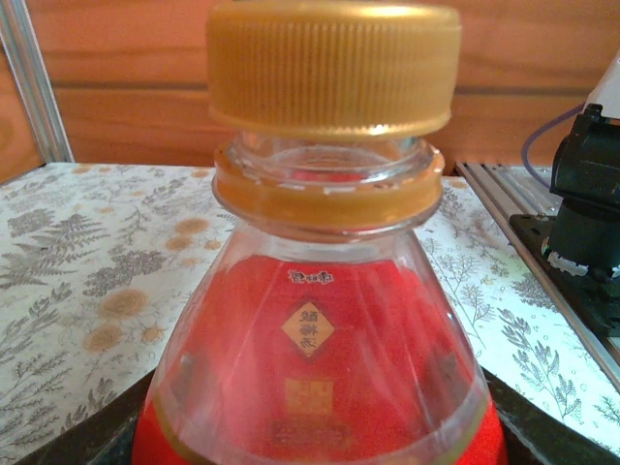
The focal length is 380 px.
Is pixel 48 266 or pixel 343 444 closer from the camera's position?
pixel 343 444

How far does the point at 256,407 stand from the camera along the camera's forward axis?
0.205 feet

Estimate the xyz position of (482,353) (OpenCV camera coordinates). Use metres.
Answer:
(0.131, 0.093, 0.286)

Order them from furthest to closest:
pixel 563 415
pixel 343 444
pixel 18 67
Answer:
pixel 18 67, pixel 563 415, pixel 343 444

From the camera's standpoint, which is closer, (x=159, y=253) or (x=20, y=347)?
(x=20, y=347)

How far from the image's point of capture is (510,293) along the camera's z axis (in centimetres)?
35.1

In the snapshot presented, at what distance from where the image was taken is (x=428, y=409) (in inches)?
2.64

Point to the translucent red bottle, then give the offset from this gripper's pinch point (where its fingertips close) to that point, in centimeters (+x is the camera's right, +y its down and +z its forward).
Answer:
[320, 387], offset (0.0, -0.6, -3.0)

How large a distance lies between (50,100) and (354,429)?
79.8 cm

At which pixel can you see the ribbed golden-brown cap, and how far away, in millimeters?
(334, 63), 56 millimeters

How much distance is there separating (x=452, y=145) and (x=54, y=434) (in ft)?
2.093

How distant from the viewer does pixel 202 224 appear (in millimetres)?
463

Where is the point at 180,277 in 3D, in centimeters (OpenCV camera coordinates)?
(-12.7, 4.5, 36.9)

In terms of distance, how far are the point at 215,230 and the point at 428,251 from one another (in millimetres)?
246

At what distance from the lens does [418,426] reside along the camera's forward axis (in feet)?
0.215

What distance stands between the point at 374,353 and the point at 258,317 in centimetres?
2.2

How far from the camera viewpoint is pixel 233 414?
6.2 cm

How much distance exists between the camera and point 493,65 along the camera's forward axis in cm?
57.8

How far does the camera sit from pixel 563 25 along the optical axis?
0.546 metres
